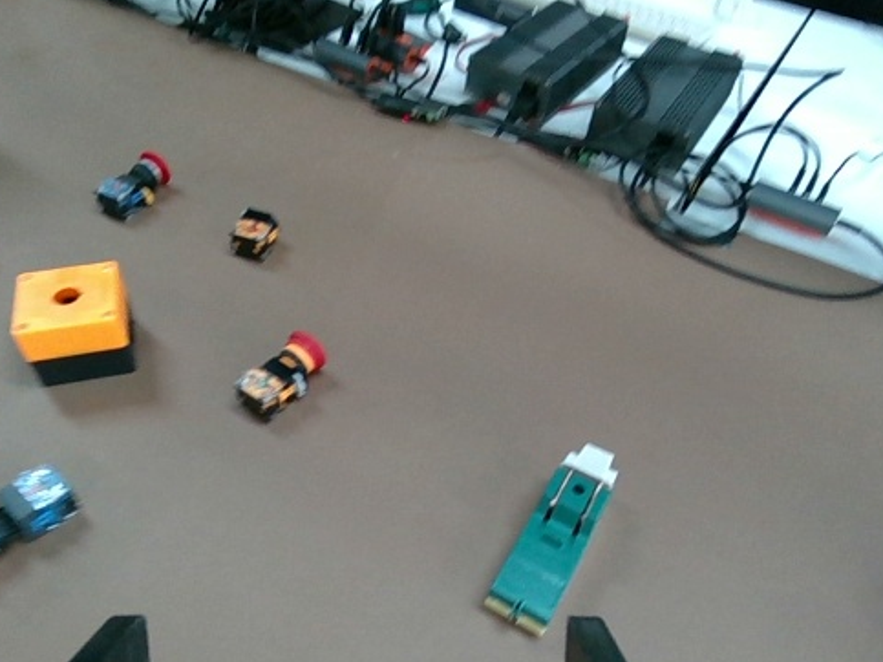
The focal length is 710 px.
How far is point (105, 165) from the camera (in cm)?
79.3
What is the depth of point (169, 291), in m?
0.670
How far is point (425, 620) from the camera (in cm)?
47.7
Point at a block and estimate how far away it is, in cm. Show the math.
Position in the image: (72, 326)
Edges: (62, 267), (80, 378)
Span in pixels = sqrt((80 - 62)^2 + (378 - 267)^2) = 112 px
Real span: about 9.4 cm
Depth = focal length * real span / span in pixels = 710 * 9.4 / 112 = 59.6 cm
